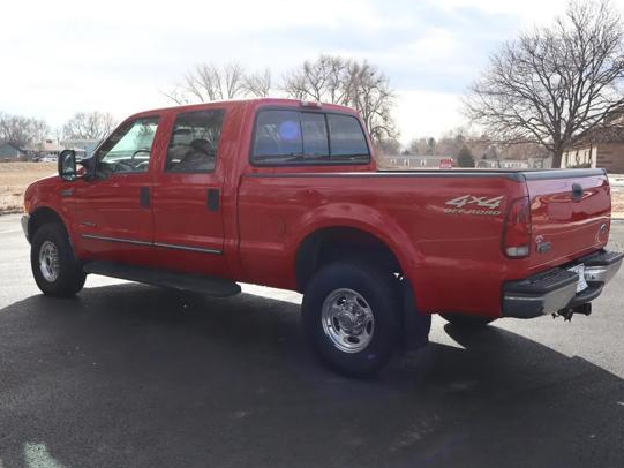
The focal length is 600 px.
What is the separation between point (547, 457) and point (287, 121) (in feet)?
11.0

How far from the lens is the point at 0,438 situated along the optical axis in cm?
335

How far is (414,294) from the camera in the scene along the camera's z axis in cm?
390

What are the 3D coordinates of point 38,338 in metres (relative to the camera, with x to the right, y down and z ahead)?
(-2.37, 0.90, 5.19)

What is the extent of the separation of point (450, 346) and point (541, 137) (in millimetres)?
31445

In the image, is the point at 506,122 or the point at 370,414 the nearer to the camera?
the point at 370,414

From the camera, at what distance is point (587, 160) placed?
59.1m

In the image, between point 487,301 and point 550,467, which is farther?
point 487,301

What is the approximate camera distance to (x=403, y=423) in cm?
354

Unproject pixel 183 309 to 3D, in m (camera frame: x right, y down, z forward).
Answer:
(-1.33, 0.78, 6.20)

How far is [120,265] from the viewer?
5996 millimetres

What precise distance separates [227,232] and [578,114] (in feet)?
108

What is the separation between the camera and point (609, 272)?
4.32 m

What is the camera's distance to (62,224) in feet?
21.6

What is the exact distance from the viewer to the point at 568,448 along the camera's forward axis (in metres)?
3.23

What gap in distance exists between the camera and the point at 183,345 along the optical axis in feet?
16.5

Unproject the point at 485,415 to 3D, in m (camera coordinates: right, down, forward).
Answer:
(1.06, 1.11, 3.65)

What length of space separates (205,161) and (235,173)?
41cm

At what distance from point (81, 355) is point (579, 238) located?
385cm

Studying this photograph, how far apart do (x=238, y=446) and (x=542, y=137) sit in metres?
33.8

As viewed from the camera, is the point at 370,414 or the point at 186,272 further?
the point at 186,272

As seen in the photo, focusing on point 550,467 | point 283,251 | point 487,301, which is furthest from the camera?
point 283,251

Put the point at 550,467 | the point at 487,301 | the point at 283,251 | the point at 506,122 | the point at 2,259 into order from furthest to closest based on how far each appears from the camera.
the point at 506,122 → the point at 2,259 → the point at 283,251 → the point at 487,301 → the point at 550,467
